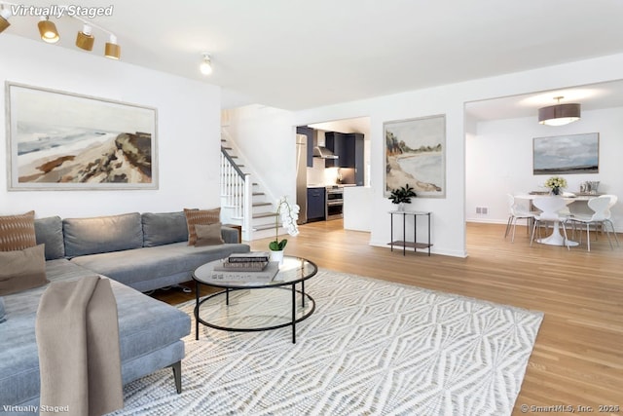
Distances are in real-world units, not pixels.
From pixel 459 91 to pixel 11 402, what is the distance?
5.52 meters

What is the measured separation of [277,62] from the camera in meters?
4.12

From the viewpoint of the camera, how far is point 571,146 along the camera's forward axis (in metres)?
7.75

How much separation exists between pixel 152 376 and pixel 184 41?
120 inches

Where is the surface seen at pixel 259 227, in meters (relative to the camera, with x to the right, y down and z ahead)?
(-1.04, 0.39, 6.86)

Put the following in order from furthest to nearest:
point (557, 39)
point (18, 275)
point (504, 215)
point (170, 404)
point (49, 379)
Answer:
point (504, 215) > point (557, 39) > point (18, 275) > point (170, 404) > point (49, 379)

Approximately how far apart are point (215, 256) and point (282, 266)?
111 cm

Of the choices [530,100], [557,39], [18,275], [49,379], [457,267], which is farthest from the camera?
[530,100]

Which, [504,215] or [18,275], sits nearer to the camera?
[18,275]

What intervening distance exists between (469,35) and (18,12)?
3.99m

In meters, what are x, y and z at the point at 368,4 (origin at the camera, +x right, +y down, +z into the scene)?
(0.46, -1.64, 2.78)

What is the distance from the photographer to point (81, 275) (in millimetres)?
2670

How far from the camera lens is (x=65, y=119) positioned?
358cm

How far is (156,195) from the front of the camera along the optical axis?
4.38 m

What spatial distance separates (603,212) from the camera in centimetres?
576

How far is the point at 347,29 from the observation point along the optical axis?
323cm

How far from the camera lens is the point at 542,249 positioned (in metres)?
5.61

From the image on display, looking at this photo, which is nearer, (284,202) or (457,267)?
(284,202)

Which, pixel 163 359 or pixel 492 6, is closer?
pixel 163 359

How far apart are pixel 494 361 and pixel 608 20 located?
3.18 metres

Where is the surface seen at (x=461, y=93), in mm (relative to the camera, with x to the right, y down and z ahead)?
(2175, -1661, 4984)

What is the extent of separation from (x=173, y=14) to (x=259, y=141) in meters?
5.08

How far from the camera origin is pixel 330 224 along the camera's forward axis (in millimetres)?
8867
